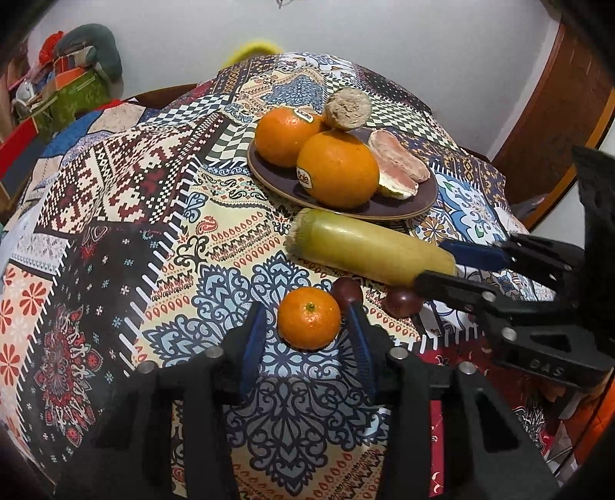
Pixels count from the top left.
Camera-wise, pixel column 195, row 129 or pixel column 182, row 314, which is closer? pixel column 182, row 314
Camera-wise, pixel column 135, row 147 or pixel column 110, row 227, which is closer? pixel column 110, row 227
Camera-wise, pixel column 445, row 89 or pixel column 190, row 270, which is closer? pixel column 190, row 270
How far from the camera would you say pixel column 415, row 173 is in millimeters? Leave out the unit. 212
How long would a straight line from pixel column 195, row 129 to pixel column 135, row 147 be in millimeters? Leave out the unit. 74
